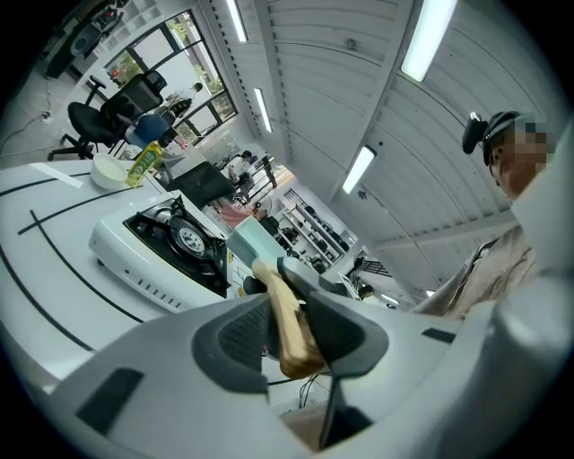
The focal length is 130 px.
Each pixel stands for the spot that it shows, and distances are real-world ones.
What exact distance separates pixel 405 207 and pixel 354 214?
161.4cm

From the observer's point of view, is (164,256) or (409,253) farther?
(409,253)

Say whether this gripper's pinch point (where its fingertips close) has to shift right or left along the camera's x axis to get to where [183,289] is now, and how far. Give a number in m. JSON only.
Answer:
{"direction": "left", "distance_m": 0.162}

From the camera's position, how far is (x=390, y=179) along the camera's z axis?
5.905 feet

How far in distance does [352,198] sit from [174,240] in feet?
11.268

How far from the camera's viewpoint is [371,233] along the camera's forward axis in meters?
3.376

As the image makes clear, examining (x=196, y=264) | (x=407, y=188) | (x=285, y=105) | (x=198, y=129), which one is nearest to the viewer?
(x=196, y=264)

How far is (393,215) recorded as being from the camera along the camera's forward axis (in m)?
2.261

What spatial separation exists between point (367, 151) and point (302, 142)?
1.994 meters

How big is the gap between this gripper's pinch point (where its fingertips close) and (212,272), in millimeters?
206

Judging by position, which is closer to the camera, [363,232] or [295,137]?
[295,137]

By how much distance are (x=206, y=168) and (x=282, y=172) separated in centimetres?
389.8

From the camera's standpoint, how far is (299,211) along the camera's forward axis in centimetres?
366.0

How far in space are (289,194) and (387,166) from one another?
311.8 cm

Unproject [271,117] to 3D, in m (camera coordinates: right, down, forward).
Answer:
(-0.410, -2.875, 2.921)

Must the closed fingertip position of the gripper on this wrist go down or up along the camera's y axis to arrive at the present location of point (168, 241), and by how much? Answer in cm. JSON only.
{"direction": "up", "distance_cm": 3.0}

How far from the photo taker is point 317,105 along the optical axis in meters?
1.789

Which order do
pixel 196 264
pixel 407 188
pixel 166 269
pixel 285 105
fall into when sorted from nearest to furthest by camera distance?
pixel 166 269, pixel 196 264, pixel 407 188, pixel 285 105

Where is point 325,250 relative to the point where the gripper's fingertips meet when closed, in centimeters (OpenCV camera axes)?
(95.7, 50.7, 323.4)

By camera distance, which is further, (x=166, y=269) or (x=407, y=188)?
(x=407, y=188)

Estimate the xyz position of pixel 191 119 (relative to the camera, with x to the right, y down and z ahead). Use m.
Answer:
(-2.580, -2.948, 2.598)

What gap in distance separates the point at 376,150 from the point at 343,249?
2425 mm

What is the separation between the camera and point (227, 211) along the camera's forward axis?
2.723m

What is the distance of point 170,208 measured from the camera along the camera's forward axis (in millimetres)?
254

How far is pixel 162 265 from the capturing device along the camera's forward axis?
149 mm

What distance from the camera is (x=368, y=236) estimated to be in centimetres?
350.3

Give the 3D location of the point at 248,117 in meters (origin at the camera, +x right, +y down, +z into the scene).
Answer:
(-1.197, -3.478, 3.462)
